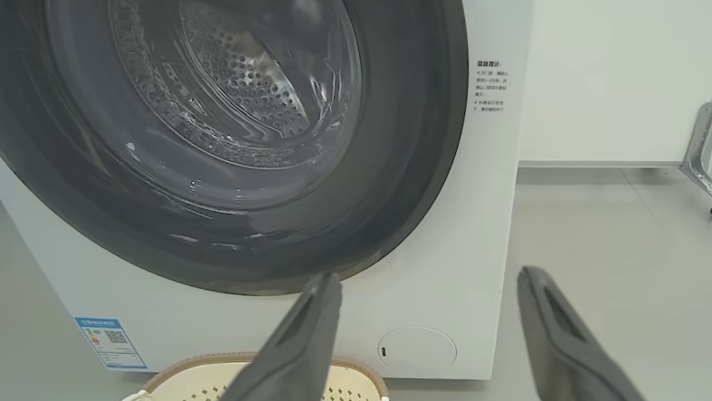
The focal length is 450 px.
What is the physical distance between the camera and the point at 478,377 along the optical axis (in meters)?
0.621

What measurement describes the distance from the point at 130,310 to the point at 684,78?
1196 mm

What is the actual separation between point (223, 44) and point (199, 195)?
0.169 metres

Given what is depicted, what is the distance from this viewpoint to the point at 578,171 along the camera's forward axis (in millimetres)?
1225

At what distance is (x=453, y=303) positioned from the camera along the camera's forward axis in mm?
554

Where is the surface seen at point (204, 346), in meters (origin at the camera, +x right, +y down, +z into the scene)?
(-0.209, 0.206, 0.663)

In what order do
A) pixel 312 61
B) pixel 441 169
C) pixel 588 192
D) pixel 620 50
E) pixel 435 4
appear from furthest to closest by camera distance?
pixel 588 192 > pixel 620 50 > pixel 312 61 > pixel 441 169 > pixel 435 4

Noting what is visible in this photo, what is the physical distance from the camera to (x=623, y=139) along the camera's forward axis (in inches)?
41.54

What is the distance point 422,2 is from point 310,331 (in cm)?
32.4

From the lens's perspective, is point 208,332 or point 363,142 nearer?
point 363,142

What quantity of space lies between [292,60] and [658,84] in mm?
932

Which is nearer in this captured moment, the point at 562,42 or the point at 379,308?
the point at 379,308

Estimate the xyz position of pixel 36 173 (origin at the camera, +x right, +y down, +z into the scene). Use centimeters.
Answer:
(-32.1, -2.6, 51.2)

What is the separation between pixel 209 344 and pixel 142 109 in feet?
1.072

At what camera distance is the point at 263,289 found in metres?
0.538

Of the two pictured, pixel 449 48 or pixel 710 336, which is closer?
pixel 449 48

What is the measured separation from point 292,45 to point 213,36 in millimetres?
79

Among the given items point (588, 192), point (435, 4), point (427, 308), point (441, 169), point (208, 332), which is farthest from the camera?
point (588, 192)

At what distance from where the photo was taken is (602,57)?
0.969 metres

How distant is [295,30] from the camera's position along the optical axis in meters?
0.455

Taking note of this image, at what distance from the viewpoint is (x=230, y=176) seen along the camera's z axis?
55.2 centimetres

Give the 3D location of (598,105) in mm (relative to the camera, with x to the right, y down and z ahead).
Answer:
(585, -232, 1026)

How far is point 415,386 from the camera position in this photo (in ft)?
2.167
